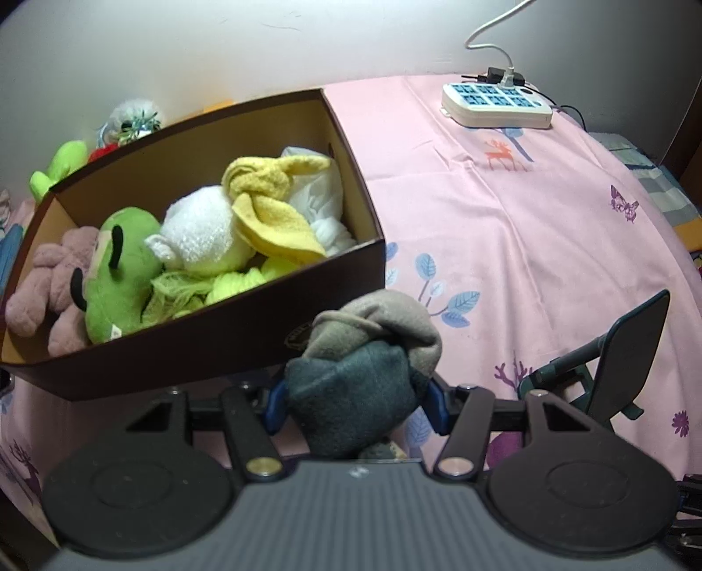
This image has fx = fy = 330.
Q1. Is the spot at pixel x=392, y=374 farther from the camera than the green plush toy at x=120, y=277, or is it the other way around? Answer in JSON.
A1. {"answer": "green plush toy at x=120, y=277"}

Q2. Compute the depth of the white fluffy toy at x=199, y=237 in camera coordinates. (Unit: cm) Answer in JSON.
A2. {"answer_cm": 21.0}

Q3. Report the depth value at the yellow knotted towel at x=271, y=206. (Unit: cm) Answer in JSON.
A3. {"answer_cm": 22.6}

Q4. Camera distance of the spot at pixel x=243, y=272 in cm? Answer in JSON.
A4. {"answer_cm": 25.2}

